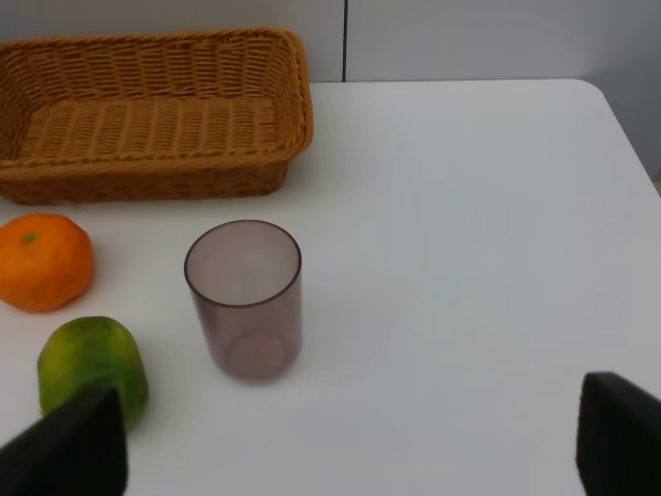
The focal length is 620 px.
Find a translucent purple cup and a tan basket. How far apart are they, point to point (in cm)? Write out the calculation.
Translucent purple cup: at (242, 268), depth: about 40.8 cm
Tan basket: at (184, 114), depth: about 64.6 cm
Offset across the image: about 17.9 cm
Depth offset = 64.6 - 40.8 = 23.8 cm
Distance = sqrt(offset across the image^2 + depth offset^2) = sqrt(17.9^2 + 23.8^2) = 29.8 cm
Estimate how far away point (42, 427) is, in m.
0.098
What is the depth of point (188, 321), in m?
0.461
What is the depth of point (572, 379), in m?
0.428
